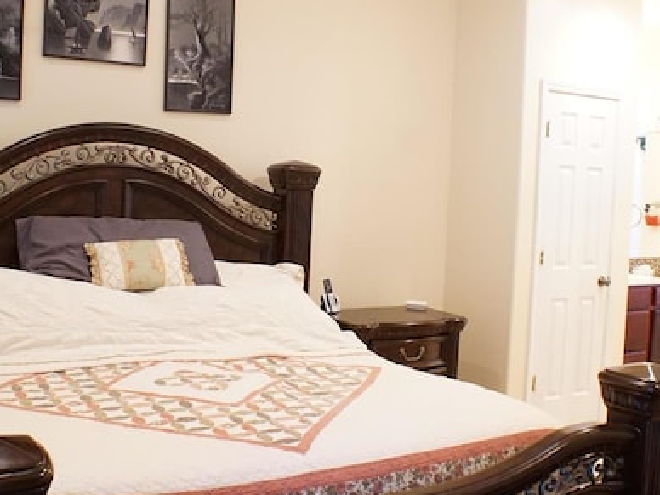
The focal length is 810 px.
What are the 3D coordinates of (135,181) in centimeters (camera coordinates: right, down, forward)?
(-88, -30, 358)

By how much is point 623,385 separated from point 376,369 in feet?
2.97

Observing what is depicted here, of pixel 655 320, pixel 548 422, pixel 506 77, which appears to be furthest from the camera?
pixel 655 320

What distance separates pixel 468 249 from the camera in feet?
15.2

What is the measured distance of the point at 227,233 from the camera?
3.82m

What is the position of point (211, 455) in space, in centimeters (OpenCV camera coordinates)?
(-27, 46, 182)

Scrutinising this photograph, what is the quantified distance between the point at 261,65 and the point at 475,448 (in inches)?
100

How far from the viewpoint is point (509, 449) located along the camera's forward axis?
2.16 m

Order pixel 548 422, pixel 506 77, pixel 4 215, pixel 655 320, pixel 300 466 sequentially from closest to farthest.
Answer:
pixel 300 466 < pixel 548 422 < pixel 4 215 < pixel 506 77 < pixel 655 320

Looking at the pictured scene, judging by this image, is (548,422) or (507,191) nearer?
(548,422)

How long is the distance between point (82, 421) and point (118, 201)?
67.1 inches

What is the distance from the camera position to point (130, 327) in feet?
9.34

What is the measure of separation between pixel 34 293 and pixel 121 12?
1497 millimetres

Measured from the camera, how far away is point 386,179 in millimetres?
4528

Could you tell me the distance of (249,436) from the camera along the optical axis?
77.3 inches

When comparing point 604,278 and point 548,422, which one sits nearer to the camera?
point 548,422

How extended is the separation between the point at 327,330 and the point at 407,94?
188 centimetres

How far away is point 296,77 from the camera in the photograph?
4.18m

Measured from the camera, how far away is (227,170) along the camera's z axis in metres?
3.82

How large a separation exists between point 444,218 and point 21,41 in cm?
253

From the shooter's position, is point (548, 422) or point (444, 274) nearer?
point (548, 422)

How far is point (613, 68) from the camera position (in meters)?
4.69

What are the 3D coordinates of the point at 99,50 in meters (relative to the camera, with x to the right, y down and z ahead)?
(-1.06, -0.90, 3.62)
